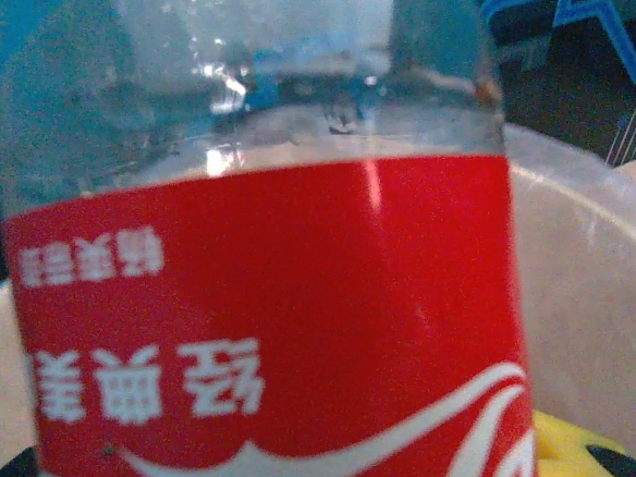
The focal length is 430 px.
Of pixel (x=597, y=181) and pixel (x=572, y=444), which has the smaller depth? Return JSON.
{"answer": "pixel (x=572, y=444)"}
Which object lies further away from the lens, pixel (x=531, y=58) or pixel (x=616, y=367)? Return JSON.
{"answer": "pixel (x=531, y=58)"}
Tell me how far into the scene pixel (x=543, y=22) sits, measured from the camera. (in centimeters) No need to be exact. Return JSON.
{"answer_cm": 43}
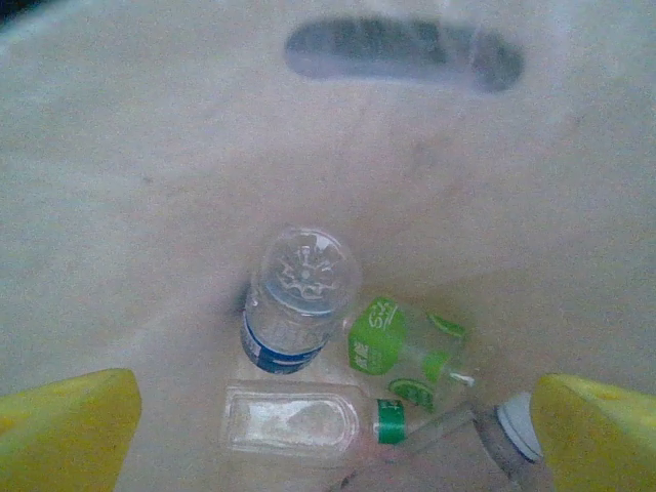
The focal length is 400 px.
Of pixel (x=568, y=54) and pixel (x=50, y=404), which has the smaller depth? Return JSON.
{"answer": "pixel (x=50, y=404)"}
Which object lies further away from the lens, pixel (x=595, y=45) or pixel (x=427, y=404)? Return JSON.
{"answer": "pixel (x=427, y=404)"}
Tell me how far into the scene pixel (x=500, y=450) sits, measured from the camera. (in centimeters) No need to be exact. Return JSON.
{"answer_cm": 23}
